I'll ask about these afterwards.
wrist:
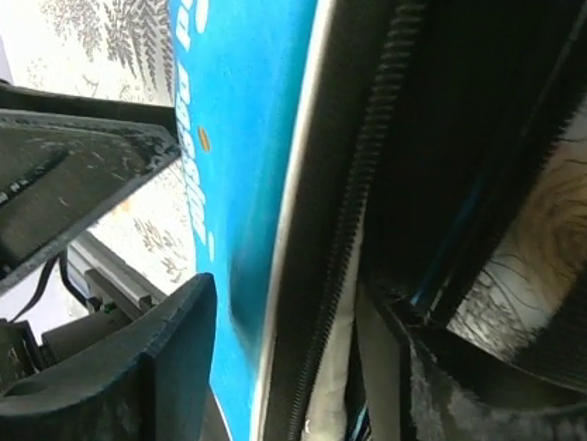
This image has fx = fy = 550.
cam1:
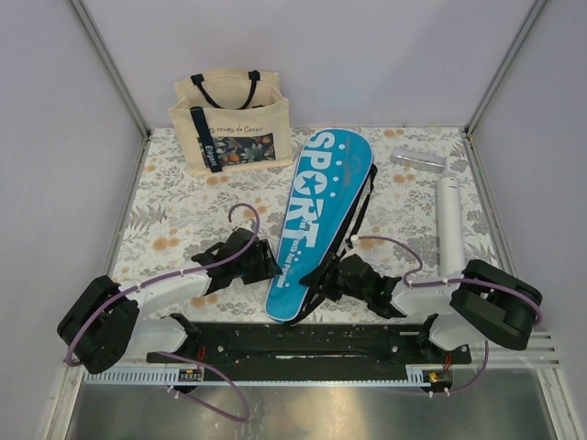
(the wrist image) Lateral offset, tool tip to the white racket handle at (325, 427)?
1.3 centimetres right
